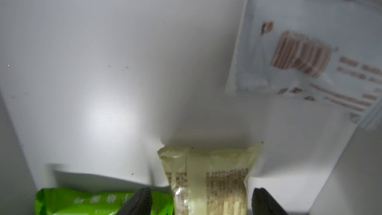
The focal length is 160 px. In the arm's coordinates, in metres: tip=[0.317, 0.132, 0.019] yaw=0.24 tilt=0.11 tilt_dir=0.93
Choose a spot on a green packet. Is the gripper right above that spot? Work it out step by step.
Green packet: at (80, 210)
Where the gripper would land: (204, 196)
Offset right in the image ≈ -0.068 m
Offset up in the image ≈ -0.001 m
Image right, in the arm's axes = (cos(yaw), sin(yaw)) = (cos(0.24), sin(0.24)) = (0.971, 0.238)
Image up, in the arm's axes = (-sin(yaw), cos(yaw)) = (-0.238, 0.971)
Move = offset right * image right + offset up * image up = -0.068 * (0.971, 0.238) + (-0.001) * (-0.238, 0.971) = (-0.066, -0.017) m
New position = tip + move = (0.317, 0.132) + (-0.066, -0.017) = (0.251, 0.115) m
Distance to move = sqrt((-0.066)^2 + (-0.017)^2) = 0.068 m
Lined up (within 0.02 m)? 0.068 >= 0.02, so no
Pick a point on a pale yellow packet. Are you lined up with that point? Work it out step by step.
Pale yellow packet: at (212, 162)
Where the gripper would land: (204, 196)
Offset right in the image ≈ 0.004 m
Offset up in the image ≈ 0.027 m
Image right, in the arm's axes = (cos(yaw), sin(yaw)) = (cos(0.24), sin(0.24)) = (0.971, 0.238)
Image up, in the arm's axes = (-sin(yaw), cos(yaw)) = (-0.238, 0.971)
Move = offset right * image right + offset up * image up = 0.004 * (0.971, 0.238) + 0.027 * (-0.238, 0.971) = (-0.003, 0.027) m
New position = tip + move = (0.317, 0.132) + (-0.003, 0.027) = (0.314, 0.159) m
Distance to move = sqrt((-0.003)^2 + 0.027^2) = 0.027 m
Lined up (within 0.02 m)? 0.027 >= 0.02, so no
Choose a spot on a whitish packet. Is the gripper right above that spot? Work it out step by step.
Whitish packet: at (316, 51)
Where the gripper would land: (204, 196)
Offset right in the image ≈ 0.041 m
Offset up in the image ≈ 0.078 m
Image right, in the arm's axes = (cos(yaw), sin(yaw)) = (cos(0.24), sin(0.24)) = (0.971, 0.238)
Image up, in the arm's axes = (-sin(yaw), cos(yaw)) = (-0.238, 0.971)
Move = offset right * image right + offset up * image up = 0.041 * (0.971, 0.238) + 0.078 * (-0.238, 0.971) = (0.021, 0.085) m
New position = tip + move = (0.317, 0.132) + (0.021, 0.085) = (0.338, 0.217) m
Distance to move = sqrt(0.021^2 + 0.085^2) = 0.088 m
Lined up (within 0.02 m)? 0.088 >= 0.02, so no
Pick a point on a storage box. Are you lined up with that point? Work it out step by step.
Storage box: at (105, 64)
Where the gripper would land: (204, 196)
Offset right in the image ≈ -0.043 m
Offset up in the image ≈ 0.071 m
Image right, in the arm's axes = (cos(yaw), sin(yaw)) = (cos(0.24), sin(0.24)) = (0.971, 0.238)
Image up, in the arm's axes = (-sin(yaw), cos(yaw)) = (-0.238, 0.971)
Move = offset right * image right + offset up * image up = -0.043 * (0.971, 0.238) + 0.071 * (-0.238, 0.971) = (-0.059, 0.059) m
New position = tip + move = (0.317, 0.132) + (-0.059, 0.059) = (0.258, 0.191) m
Distance to move = sqrt((-0.059)^2 + 0.059^2) = 0.083 m
Lined up (within 0.02 m)? 0.083 >= 0.02, so no
